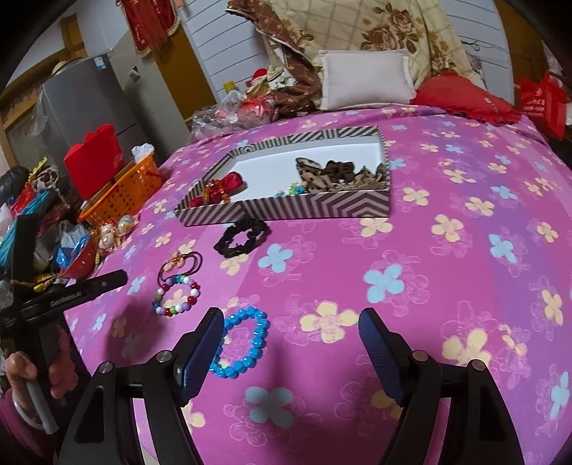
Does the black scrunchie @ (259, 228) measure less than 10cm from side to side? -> Yep
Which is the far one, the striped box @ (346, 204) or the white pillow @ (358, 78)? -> The white pillow
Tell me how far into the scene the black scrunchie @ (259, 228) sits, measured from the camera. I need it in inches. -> About 10in
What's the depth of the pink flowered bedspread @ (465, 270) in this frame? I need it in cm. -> About 15cm
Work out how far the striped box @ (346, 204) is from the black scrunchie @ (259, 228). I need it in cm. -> About 10cm
